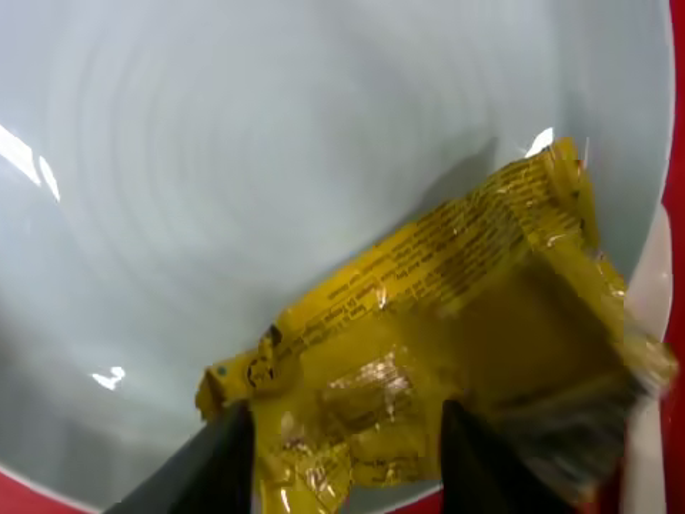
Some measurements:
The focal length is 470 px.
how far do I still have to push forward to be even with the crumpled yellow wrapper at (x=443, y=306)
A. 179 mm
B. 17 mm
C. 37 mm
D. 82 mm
B
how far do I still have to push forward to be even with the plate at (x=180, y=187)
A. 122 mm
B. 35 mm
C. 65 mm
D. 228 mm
B
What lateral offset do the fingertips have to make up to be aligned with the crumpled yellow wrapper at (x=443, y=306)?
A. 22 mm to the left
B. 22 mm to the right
B
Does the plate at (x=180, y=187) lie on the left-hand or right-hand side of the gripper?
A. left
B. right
A
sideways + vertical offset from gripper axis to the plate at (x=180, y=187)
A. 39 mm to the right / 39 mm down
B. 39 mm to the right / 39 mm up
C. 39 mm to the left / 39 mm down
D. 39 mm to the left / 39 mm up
D
